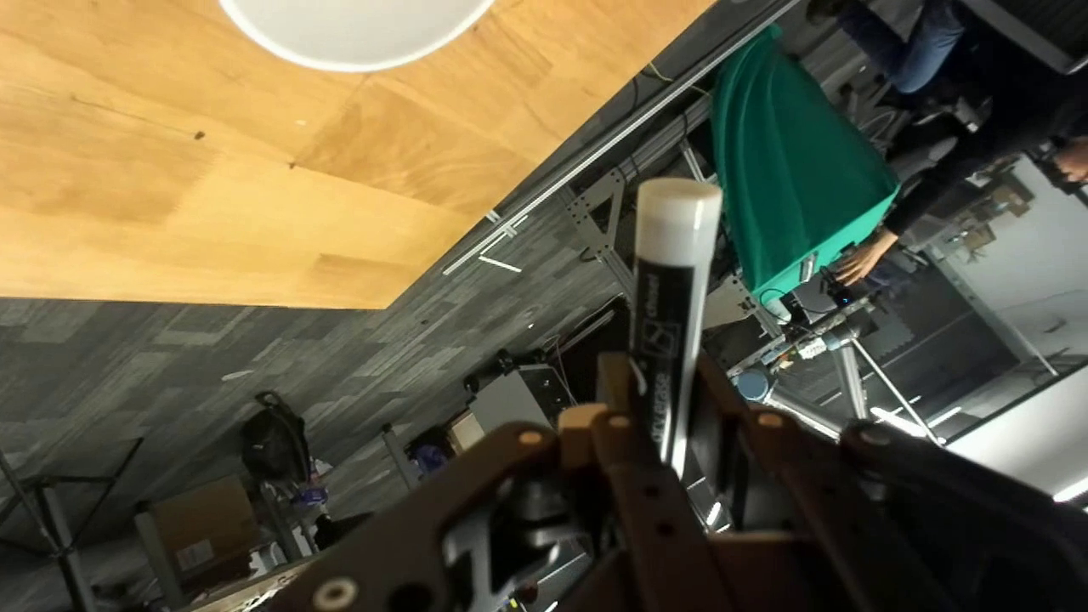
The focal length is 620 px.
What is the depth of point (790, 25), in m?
2.347
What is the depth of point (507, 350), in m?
3.854
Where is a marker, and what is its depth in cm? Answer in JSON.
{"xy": [677, 219], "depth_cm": 13.6}
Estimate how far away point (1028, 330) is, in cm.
454.1
